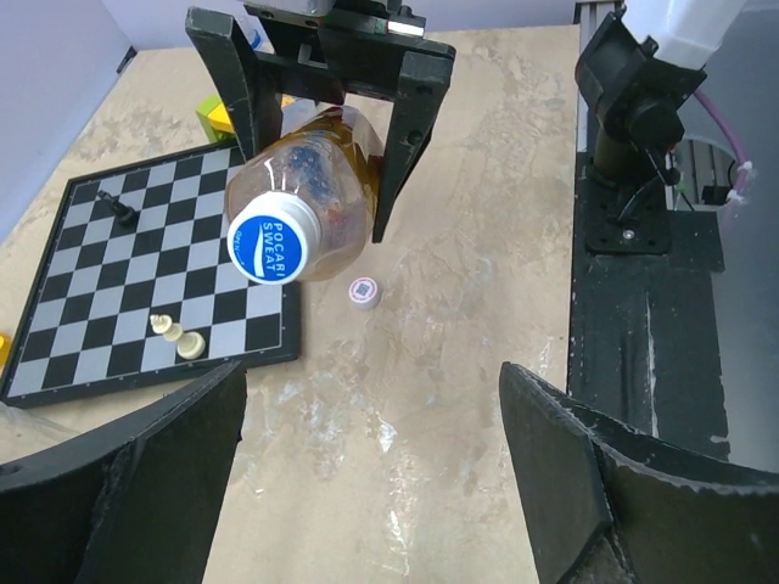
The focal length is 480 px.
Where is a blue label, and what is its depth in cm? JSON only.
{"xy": [265, 246], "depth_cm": 16.5}
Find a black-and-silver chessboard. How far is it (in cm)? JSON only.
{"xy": [85, 341], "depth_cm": 47.7}
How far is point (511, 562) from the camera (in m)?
0.333
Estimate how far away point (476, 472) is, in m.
0.368
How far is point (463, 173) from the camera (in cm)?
52.1
